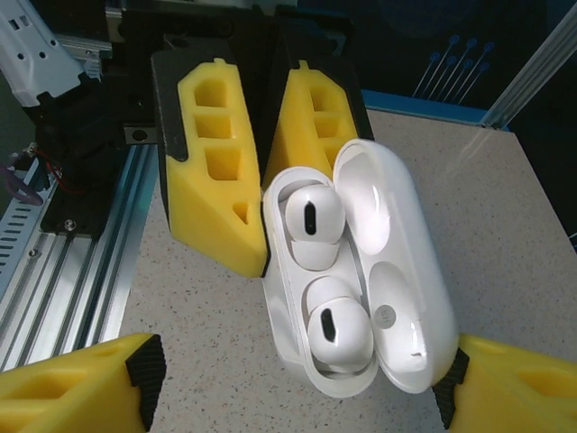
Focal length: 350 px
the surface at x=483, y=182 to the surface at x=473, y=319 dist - 28.4 centimetres
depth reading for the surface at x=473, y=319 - 49.1 centimetres
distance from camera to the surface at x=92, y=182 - 46.4 centimetres
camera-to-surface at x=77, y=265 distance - 42.6 centimetres
